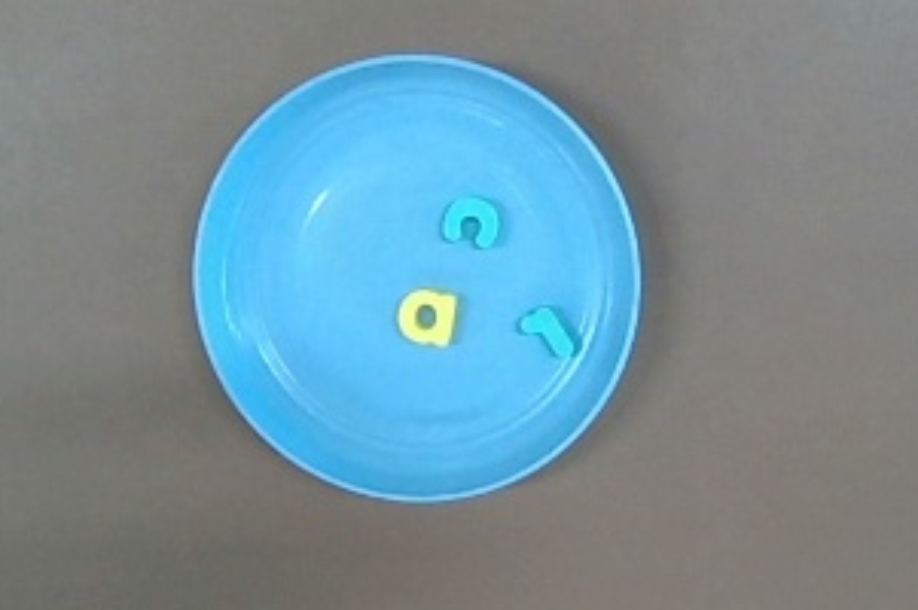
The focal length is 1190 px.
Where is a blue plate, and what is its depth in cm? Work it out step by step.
Location: (401, 178)
Edges: (196, 279), (638, 279)
Size in pixels = 638 − 196 = 442 px
Real size ≈ 19.5 cm
Distance = focal length × real size ÷ size in pixels = 1190 × 19.5 ÷ 442 = 52.5 cm
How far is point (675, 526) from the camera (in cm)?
55.2
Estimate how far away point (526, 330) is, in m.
0.536
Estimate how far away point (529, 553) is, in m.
0.558
